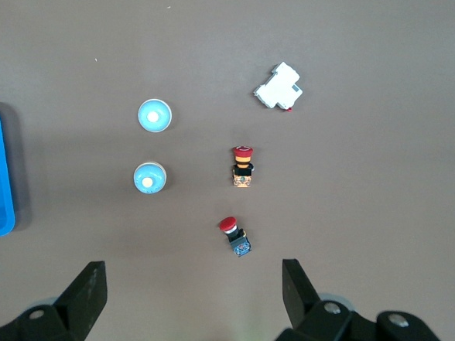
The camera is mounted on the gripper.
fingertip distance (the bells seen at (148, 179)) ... 42.2cm
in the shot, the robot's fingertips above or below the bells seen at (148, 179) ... below
